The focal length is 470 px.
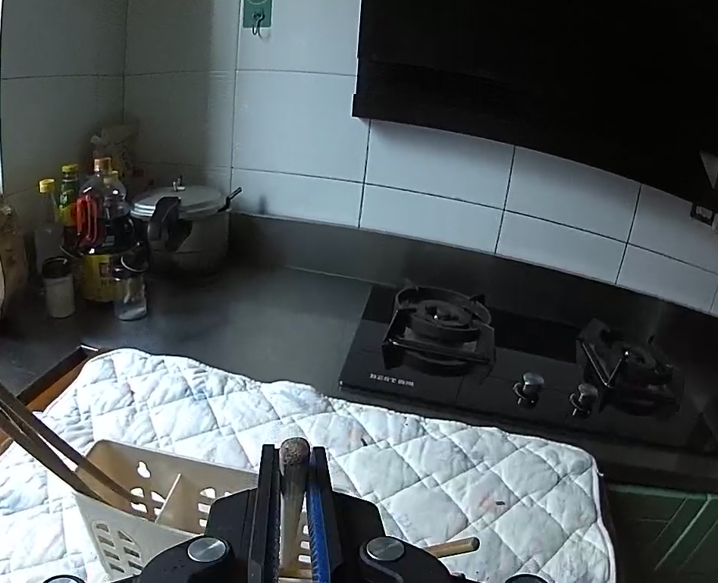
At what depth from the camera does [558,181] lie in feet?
3.222

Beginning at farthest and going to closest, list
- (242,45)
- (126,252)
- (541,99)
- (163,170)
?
1. (163,170)
2. (242,45)
3. (541,99)
4. (126,252)

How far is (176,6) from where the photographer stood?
94.9 cm

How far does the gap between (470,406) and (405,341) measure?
0.183m

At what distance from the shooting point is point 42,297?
81.5 centimetres

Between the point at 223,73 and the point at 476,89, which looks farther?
the point at 223,73

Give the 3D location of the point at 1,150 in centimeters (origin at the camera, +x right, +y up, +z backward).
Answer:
(-67.7, 30.3, -68.5)

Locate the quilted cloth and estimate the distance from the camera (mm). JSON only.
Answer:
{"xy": [478, 478], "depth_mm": 511}

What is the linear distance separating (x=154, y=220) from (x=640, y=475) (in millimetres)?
971

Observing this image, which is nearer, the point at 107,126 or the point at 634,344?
the point at 634,344

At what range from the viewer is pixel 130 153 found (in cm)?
108.1

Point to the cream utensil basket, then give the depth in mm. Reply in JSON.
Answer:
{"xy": [144, 495], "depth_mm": 307}

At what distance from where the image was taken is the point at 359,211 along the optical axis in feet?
3.571

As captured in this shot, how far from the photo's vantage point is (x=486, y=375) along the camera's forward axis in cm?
79.2

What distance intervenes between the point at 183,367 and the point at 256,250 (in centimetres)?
53.2

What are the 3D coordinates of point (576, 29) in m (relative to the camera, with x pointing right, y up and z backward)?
(0.463, 0.541, -0.774)

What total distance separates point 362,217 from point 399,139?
0.671 feet

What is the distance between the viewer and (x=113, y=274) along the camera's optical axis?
2.512 feet

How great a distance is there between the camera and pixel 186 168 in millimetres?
1104
